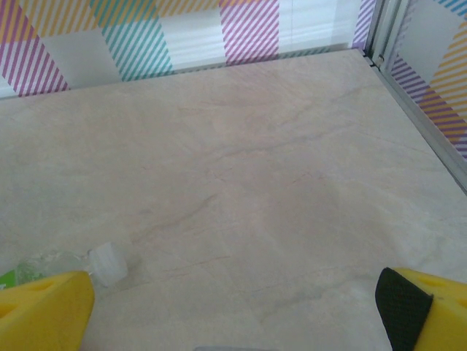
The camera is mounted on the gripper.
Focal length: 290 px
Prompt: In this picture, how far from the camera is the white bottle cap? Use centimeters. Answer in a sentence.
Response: The white bottle cap sits about 22.0cm away.

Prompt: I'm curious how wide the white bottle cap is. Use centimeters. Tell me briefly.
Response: The white bottle cap: about 2.4cm.

